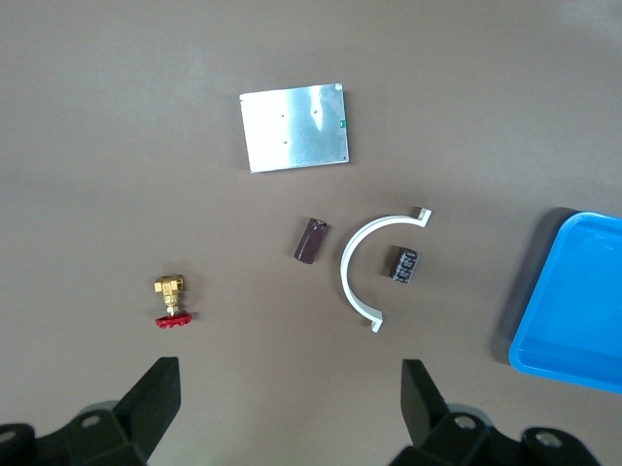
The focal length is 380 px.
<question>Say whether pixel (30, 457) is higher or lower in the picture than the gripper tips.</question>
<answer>lower</answer>
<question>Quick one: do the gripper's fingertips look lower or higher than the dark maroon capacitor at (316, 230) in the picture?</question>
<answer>lower</answer>
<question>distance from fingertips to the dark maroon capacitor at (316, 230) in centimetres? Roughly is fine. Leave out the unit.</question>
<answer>38</answer>
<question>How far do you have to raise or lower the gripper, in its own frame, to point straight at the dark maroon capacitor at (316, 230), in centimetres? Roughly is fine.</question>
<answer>4 up</answer>
